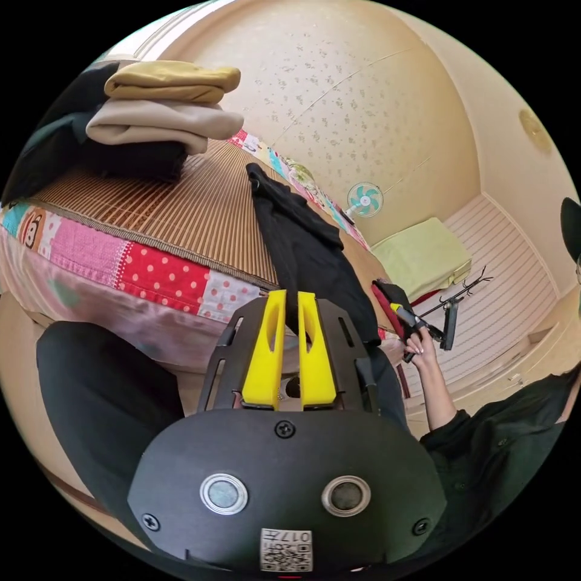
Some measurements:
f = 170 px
The z-distance from the camera to the point at (213,230) is 25 cm.
Between the point at (298,148) and the point at (213,291), the one that comes first in depth is the point at (213,291).
Along the optical axis, the point at (414,262) lies beyond the point at (157,308) by 183 cm.
